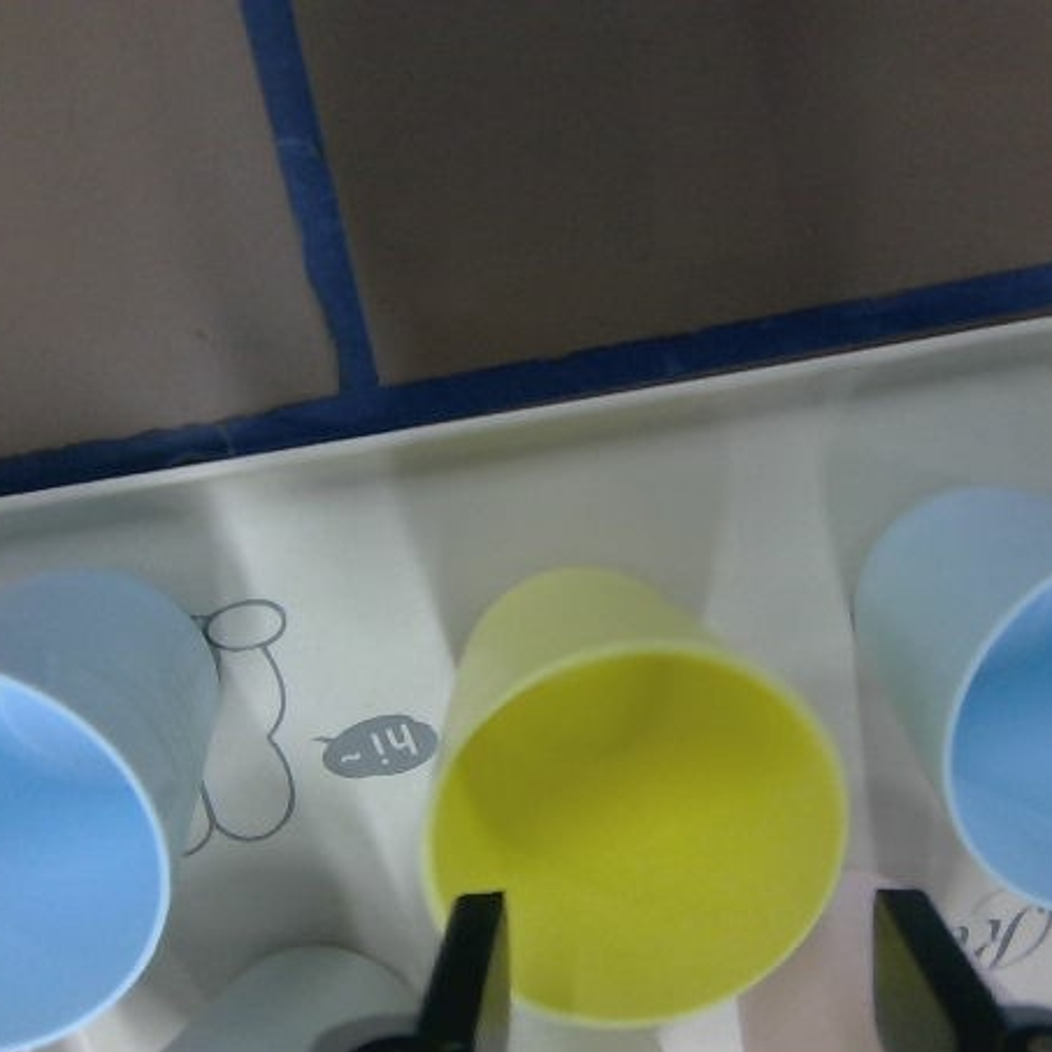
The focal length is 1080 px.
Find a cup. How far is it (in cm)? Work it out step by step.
Location: (12, 923)
Endpoints: (37, 577), (37, 1043)
Apparent span = 1043 - 577 = 466 px
Real span: about 9.4 cm
Distance = focal length * real span / apparent span = 1080 * 9.4 / 466 = 21.8 cm
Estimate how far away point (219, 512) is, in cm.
24.5
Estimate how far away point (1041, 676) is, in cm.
26.3
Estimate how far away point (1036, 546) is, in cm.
19.9
